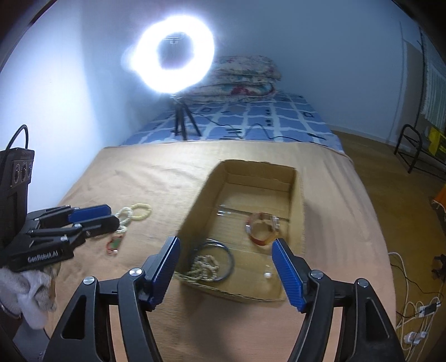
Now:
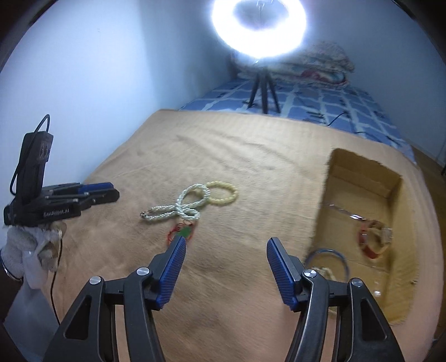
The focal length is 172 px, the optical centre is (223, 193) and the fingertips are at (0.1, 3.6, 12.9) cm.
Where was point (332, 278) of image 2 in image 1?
[215, 263]
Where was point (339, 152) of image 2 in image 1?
[229, 162]
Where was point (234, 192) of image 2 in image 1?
[149, 209]
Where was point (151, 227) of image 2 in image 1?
[97, 242]
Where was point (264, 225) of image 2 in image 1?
[166, 230]
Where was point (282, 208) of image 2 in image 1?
[181, 216]
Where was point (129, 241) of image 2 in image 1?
[84, 254]
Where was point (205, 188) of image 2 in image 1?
[130, 209]
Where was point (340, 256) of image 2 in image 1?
[223, 246]
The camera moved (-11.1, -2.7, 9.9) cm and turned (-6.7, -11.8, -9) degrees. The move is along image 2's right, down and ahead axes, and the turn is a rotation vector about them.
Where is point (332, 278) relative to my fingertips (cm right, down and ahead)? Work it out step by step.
Match in image 1: (215, 263)
Lens distortion: too large to triangulate
Estimated depth ≈ 16.5 cm
Right of the camera ≈ 13.7 cm
Down from the camera ≈ 10.7 cm
From the fingertips = (right, down, depth) − fingertips = (13.7, 10.7, 16.5) − (0.1, 3.6, 12.9) = (13.6, 7.1, 3.6) cm
Is that point where the fingertips would close? no
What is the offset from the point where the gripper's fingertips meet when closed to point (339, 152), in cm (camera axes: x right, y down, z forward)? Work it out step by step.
Match in image 1: (229, 162)
Lens distortion: too large to triangulate
Estimated depth ≈ 25.3 cm
Right of the camera ≈ 20.9 cm
Down from the camera ≈ -7.5 cm
From the fingertips = (right, down, depth) − fingertips = (20.9, -7.5, 25.3) − (0.1, 3.6, 12.9) = (20.8, -11.1, 12.4) cm
Is that point where the fingertips would close? no
